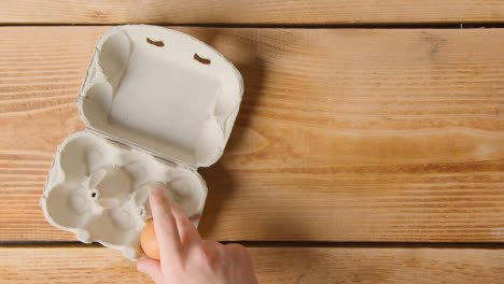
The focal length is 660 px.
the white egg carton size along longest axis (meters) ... 0.225
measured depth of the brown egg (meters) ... 0.606
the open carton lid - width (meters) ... 0.150
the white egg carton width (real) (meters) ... 0.149
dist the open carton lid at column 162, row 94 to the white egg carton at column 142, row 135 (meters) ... 0.045
